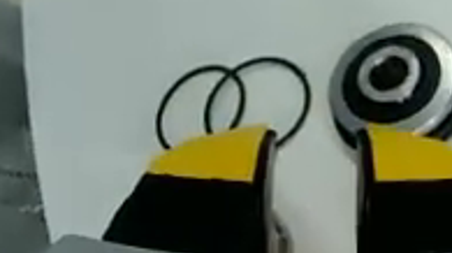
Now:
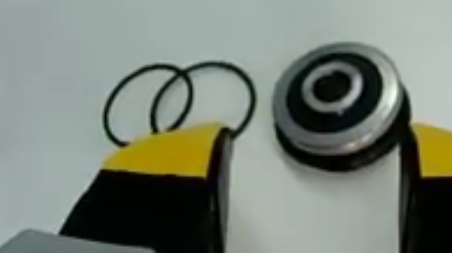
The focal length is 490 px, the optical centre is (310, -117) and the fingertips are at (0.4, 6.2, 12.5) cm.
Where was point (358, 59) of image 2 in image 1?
[412, 41]
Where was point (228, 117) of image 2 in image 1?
[281, 114]
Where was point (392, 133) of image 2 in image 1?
out of view
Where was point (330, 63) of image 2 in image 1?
[384, 49]
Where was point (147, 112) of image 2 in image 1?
[200, 115]
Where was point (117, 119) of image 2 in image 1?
[170, 125]
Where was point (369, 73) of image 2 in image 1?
[425, 54]
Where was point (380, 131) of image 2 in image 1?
[443, 114]
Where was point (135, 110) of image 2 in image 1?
[188, 114]
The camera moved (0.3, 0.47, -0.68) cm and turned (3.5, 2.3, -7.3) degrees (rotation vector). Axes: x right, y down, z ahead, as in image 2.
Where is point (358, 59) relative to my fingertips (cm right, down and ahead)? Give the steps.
Same point in image 1: (412, 41)
Lens distortion: significant, but it mostly cancels in the depth
Corrected for the turn = (412, 41) rotated by (-3.5, -2.3, 7.3) degrees = (371, 84)
Disparity in y = 84 - 59 = 25 px
Pixels from centre = 84 - (-117) = 201 px
Depth = (focal length · move down - pixels from centre · move ahead) / disparity = (490 · 0.47 - 201 · (-0.68)) / 25 = (230.3 - (-136.68)) / 25 = 366.98 / 25 = 14.7 cm
Right of the camera ≈ 1.5 cm
Down from the camera ≈ 5.5 cm
Offset = (right, down, depth) - fingertips = (1.5, 5.5, 14.7) - (0.4, 6.2, 12.5) = (1.1, -0.7, 2.2) cm
Between the fingers? no
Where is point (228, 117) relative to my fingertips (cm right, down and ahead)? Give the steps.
Same point in image 1: (281, 114)
Lens distortion: too large to triangulate
Estimated depth ≈ 16.8 cm
Right of the camera ≈ -3.1 cm
Down from the camera ≈ 8.8 cm
Offset = (right, down, depth) - fingertips = (-3.1, 8.8, 16.8) - (0.4, 6.2, 12.5) = (-3.5, 2.6, 4.3) cm
Between the fingers? no
